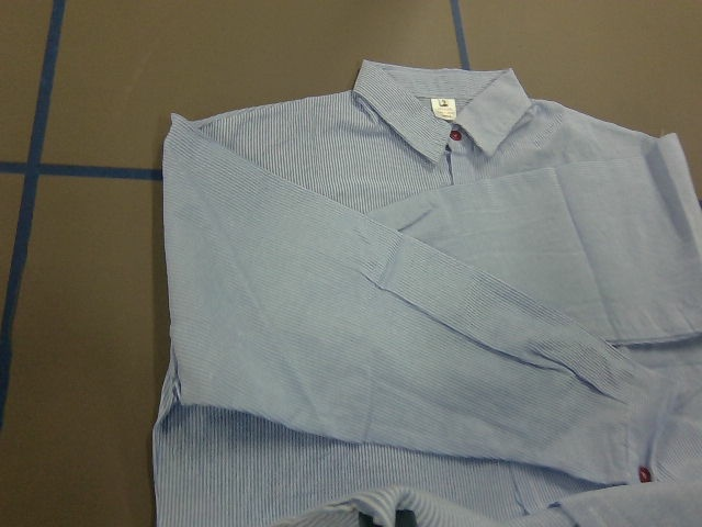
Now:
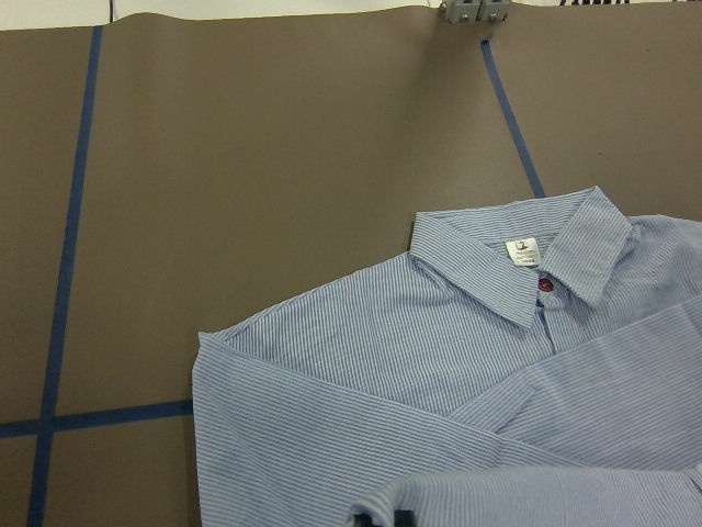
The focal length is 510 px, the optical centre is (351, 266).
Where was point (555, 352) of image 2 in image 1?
[453, 184]
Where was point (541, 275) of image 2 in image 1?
[454, 127]
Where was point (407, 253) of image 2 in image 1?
[351, 91]
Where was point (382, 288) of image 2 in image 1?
[327, 113]
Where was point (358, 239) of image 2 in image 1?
[312, 73]
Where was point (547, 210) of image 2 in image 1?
[469, 80]
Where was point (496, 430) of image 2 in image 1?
[399, 229]
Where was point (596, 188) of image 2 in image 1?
[510, 70]
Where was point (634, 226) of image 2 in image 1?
[533, 105]
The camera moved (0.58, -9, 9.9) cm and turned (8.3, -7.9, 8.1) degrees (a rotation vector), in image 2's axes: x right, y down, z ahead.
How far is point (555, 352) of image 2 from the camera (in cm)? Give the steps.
Same point in image 1: (453, 184)
Lens distortion: small
With the camera's turn undone = (453, 184) rotated by (-8.3, 7.9, -8.1) degrees = (519, 238)
Shift in y = 238 − 352 = -114 px
Pixels from centre = 238 − 266 = -28 px
Depth = (focal length × move down − pixels from centre × move ahead) ÷ shift = (510 × (-9) − (-28) × 9.9) ÷ (-114) = (-4590 − (-277.2)) ÷ (-114) = -4312.8 ÷ (-114) = 37.8 cm
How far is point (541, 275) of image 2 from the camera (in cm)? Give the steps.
Same point in image 1: (454, 127)
Lens distortion: small
With the camera's turn undone = (454, 127) rotated by (-8.3, 7.9, -8.1) degrees = (509, 182)
Shift in y = 182 − 275 = -93 px
Pixels from centre = 182 − 266 = -84 px
Depth = (focal length × move down − pixels from centre × move ahead) ÷ shift = (510 × (-9) − (-84) × 9.9) ÷ (-93) = (-4590 − (-831.6)) ÷ (-93) = -3758.4 ÷ (-93) = 40.4 cm
